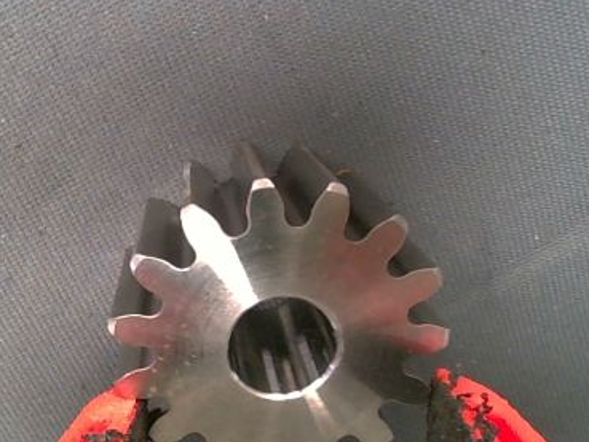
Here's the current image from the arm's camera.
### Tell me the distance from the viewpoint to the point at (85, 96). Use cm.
Around 10.4 cm.

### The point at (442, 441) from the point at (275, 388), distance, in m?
I get 0.024 m.

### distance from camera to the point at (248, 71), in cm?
Somewhere near 10.8 cm.

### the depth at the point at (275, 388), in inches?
Looks like 3.5 in.

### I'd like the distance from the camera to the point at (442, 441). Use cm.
That's 8.7 cm.

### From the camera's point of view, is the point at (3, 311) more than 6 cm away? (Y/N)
Y.

